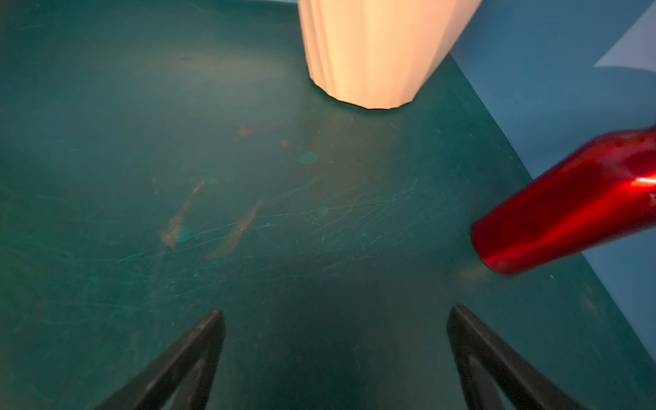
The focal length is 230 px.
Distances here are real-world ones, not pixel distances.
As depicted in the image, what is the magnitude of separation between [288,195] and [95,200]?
0.14 metres

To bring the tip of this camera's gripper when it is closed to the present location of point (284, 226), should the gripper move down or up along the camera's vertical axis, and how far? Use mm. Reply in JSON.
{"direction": "up", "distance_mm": 22}

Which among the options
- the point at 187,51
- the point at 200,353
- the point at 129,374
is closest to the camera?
the point at 200,353

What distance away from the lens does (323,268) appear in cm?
16.8

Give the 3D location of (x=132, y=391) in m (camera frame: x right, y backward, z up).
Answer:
(-0.049, -0.058, -0.048)

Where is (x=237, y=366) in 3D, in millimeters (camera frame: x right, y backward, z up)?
(-53, -132, -96)

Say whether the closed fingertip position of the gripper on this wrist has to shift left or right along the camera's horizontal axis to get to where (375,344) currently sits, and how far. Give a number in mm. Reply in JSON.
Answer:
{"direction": "right", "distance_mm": 30}

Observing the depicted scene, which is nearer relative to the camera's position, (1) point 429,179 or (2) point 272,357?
(2) point 272,357

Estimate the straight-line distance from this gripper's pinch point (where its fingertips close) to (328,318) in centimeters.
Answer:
6.4

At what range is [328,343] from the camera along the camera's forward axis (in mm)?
143

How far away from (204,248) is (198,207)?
33 millimetres

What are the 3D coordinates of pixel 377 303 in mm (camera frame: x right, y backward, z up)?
(33, -159, -75)

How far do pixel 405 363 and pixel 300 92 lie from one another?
0.26 meters

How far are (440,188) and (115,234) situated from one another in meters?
0.27

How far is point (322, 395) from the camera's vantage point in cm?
13.0

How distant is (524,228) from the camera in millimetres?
153

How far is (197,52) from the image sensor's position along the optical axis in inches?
11.29

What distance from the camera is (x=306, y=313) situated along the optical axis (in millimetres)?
151

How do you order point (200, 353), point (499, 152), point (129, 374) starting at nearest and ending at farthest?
point (200, 353) < point (129, 374) < point (499, 152)

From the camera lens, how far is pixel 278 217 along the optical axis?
0.18 metres

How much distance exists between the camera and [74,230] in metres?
0.16

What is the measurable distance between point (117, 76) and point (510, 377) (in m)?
0.37

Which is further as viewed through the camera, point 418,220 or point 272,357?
point 418,220

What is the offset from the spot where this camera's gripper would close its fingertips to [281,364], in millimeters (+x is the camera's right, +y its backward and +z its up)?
(-27, -41, -47)

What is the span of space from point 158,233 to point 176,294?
4.5cm

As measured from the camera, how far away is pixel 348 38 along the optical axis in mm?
200

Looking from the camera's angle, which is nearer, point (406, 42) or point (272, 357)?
point (272, 357)
